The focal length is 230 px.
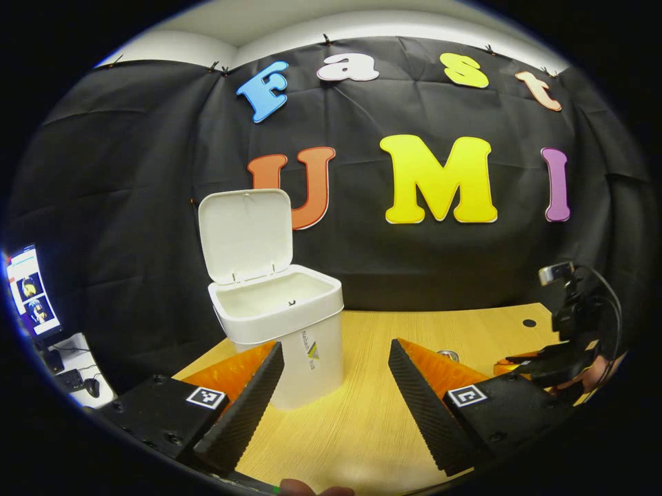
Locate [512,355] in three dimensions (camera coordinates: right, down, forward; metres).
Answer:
(0.469, 0.316, 0.361)

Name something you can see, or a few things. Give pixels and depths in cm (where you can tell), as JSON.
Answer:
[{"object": "monitor", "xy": [31, 293]}, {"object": "white bin", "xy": [283, 324], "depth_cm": 29.3}]

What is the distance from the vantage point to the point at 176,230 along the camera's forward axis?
0.71m

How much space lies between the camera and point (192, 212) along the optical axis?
0.76 meters

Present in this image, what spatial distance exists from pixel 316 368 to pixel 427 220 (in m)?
0.53

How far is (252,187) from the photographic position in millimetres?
769

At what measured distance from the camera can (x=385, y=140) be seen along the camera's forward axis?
59.7 cm

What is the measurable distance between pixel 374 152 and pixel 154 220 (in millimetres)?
821

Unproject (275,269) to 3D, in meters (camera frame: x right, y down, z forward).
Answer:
(-0.126, 0.055, 0.485)

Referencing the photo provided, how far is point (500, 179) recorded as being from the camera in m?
0.50

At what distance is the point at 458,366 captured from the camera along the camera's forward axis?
0.09m

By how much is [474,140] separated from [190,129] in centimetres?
108.5

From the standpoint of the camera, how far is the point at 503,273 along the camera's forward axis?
0.56 metres

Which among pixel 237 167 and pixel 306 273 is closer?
pixel 306 273

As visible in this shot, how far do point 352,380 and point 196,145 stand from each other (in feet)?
3.61

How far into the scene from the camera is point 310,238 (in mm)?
738

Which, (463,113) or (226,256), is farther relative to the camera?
(463,113)
